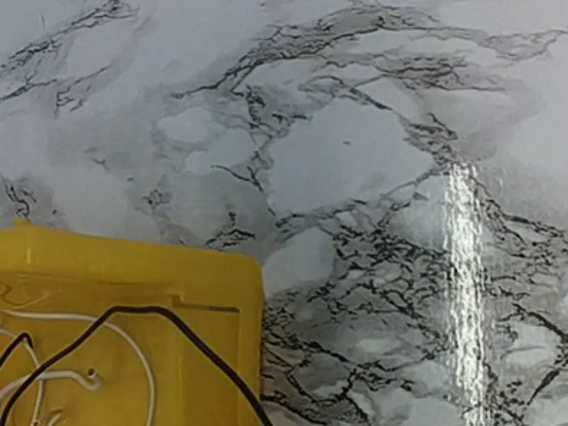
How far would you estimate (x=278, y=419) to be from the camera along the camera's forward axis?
156 mm

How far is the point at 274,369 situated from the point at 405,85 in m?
0.11

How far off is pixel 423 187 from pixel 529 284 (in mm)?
50

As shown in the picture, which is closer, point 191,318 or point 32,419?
point 191,318

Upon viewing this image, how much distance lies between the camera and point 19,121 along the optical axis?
207 millimetres

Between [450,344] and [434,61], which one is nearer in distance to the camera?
[450,344]

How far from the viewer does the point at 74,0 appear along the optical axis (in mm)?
217

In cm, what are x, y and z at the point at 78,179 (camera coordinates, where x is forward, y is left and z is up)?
(19.3, 8.6, 1.5)

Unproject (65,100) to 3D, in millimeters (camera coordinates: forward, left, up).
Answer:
(203, 99, 52)

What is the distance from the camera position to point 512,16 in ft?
0.55

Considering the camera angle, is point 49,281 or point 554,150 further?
point 554,150

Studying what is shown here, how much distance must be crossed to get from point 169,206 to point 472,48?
0.13 m

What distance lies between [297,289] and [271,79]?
80 millimetres

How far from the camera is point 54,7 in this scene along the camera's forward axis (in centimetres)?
21.9

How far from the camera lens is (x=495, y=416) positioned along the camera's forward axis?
14.1cm

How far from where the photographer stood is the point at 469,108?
164mm

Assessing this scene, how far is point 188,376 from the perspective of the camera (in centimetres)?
12.1

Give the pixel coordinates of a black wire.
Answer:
(238,382)
